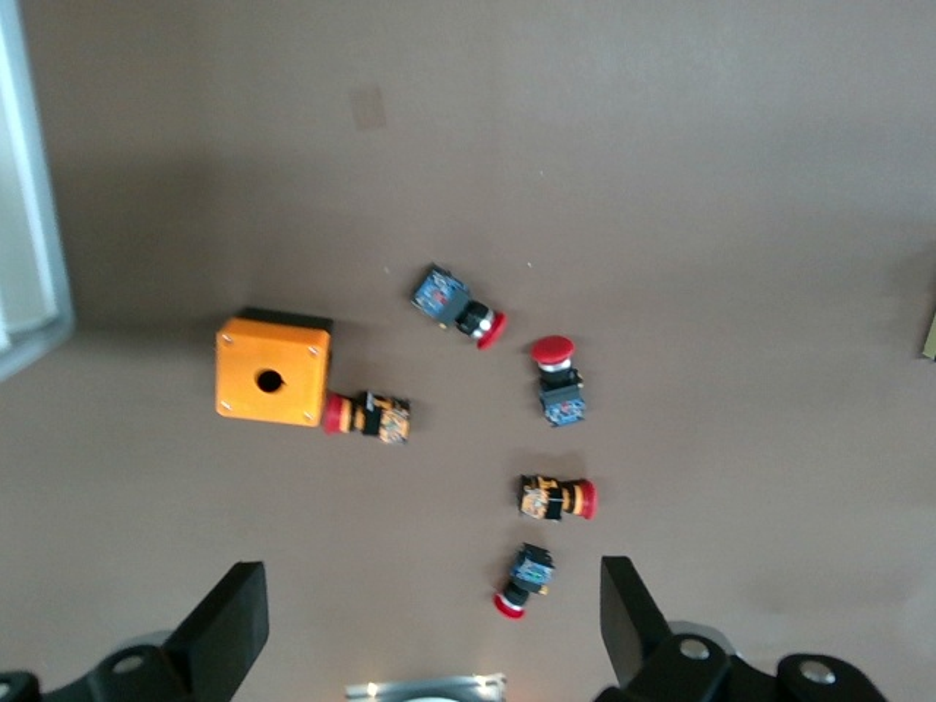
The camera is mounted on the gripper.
**Question:** Determine the vertical component, in the gripper camera image, of the red-capped button at (553, 350)'s offset from the gripper's pointing line.
**Answer:** 3.9 cm up

**Question:** Does the orange box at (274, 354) appear on the left or right relative to the tool tip?
**Answer:** left

**Question:** How far from the camera would you say the orange box is?
**Answer:** 43.4 cm

